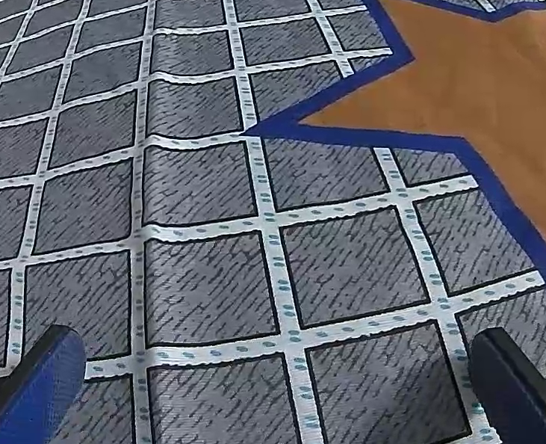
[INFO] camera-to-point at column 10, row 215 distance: 15.1 cm
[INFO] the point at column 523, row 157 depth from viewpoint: 14.6 cm
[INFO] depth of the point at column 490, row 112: 15.9 cm
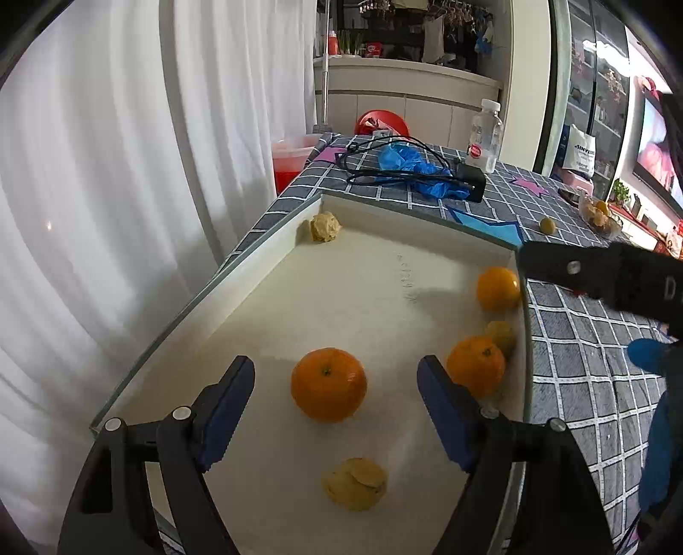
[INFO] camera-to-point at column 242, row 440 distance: 12.4 cm
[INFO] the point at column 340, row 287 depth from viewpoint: 20.9 cm
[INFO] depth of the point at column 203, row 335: 16.5 cm
